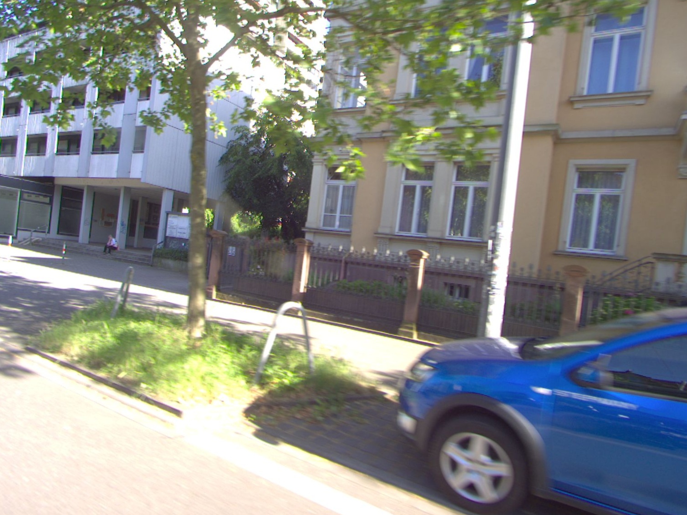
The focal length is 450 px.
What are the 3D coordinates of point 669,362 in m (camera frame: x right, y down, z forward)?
(2.69, 0.84, 3.78)

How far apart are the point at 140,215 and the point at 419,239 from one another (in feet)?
85.9

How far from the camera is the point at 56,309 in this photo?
26.5 ft

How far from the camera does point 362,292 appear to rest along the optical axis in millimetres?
11115

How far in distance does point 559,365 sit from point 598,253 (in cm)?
1012

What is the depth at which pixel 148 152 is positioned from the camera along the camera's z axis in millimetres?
23722

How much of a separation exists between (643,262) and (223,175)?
2351cm

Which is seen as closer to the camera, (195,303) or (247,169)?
(195,303)

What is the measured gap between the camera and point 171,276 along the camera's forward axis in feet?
63.0

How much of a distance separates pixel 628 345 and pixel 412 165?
1.97 m

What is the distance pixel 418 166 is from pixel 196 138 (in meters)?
3.31

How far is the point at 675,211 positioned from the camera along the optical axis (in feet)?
35.2

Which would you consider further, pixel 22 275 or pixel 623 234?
pixel 22 275

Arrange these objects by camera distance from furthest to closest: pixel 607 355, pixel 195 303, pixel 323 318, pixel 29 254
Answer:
pixel 29 254
pixel 323 318
pixel 195 303
pixel 607 355

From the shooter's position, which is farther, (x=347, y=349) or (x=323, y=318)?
(x=323, y=318)

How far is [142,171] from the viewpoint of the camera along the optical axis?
23.9m

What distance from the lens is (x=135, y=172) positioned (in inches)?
956

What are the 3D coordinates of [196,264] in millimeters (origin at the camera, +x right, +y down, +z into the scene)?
(-1895, 91, 5736)

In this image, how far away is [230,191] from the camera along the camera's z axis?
2670cm

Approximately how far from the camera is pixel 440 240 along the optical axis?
12558mm

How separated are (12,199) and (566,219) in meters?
39.4

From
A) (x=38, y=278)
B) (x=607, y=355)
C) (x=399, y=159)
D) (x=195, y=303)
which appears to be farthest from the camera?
(x=38, y=278)

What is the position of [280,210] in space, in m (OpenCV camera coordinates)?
(-3.69, -2.62, 26.12)
